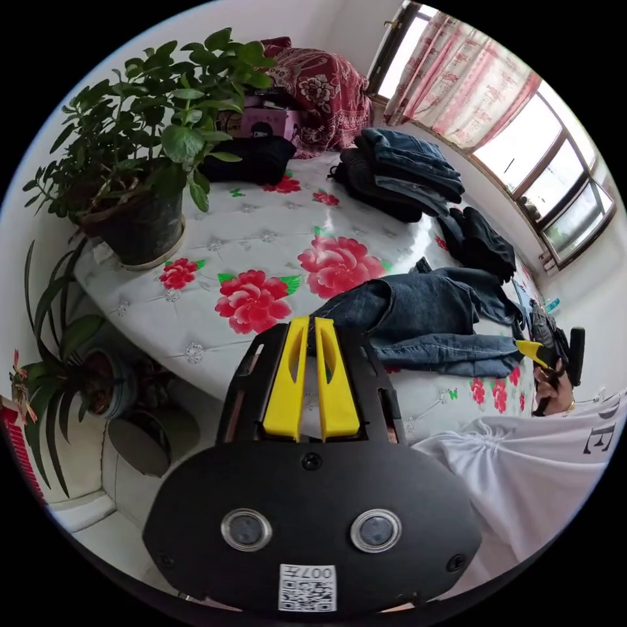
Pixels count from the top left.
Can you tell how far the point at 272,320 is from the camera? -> Its depth is about 12.8 inches.
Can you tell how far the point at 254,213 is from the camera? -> Its depth is about 16.8 inches.
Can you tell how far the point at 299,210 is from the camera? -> Its depth is about 18.4 inches.
